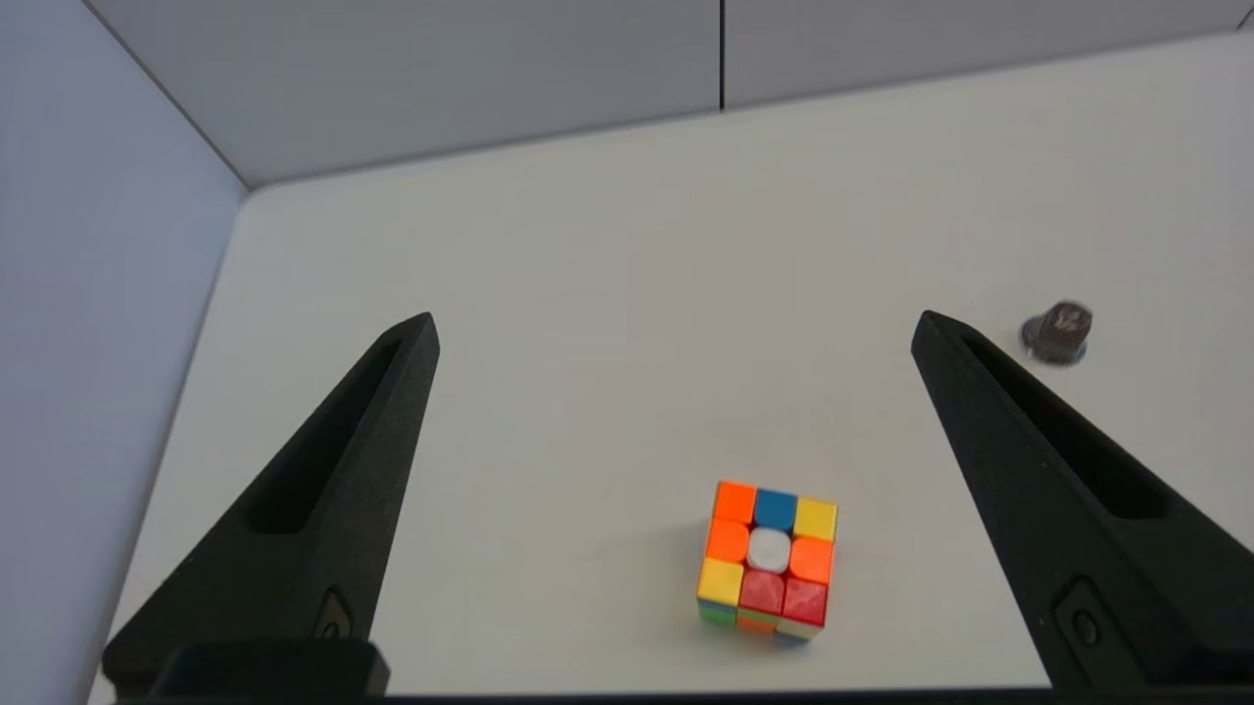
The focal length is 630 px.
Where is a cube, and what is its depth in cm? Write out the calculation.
Position in the image: (768, 561)
Endpoints: (705, 551), (831, 577)
Span in pixels = sqrt((831 - 705)**2 + (577 - 551)**2) = 129 px
Real span ~ 5.5 cm
Distance = focal length * real span / span in pixels = 630 * 5.5 / 129 = 26.9 cm
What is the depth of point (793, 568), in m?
0.277
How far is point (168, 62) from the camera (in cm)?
43.5
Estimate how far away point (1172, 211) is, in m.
0.418
